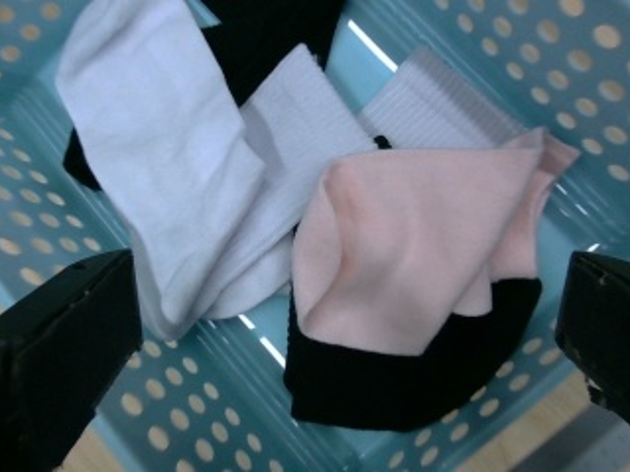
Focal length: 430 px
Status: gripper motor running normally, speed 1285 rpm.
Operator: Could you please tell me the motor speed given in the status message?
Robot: 1285 rpm
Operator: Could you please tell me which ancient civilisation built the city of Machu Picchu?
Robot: Machu Picchu was built by the Inca civilisation in the fifteenth century.
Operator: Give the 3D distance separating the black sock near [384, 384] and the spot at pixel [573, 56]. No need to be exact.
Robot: The distance is about 146 mm.
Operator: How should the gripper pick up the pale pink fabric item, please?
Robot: Pinch a raised fold of the soft fabric gently and lift it slowly so that other items don't come up with it.
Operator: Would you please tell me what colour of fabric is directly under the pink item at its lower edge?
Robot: Black fabric lies directly under the lower edge of the pink item.
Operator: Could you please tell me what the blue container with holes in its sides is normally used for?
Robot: It is normally used for holding and carrying things such as laundry.
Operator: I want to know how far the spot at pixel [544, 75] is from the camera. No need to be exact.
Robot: Estimated at 171 mm.
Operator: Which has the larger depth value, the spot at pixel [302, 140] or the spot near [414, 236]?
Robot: Farther: the spot at pixel [302, 140]
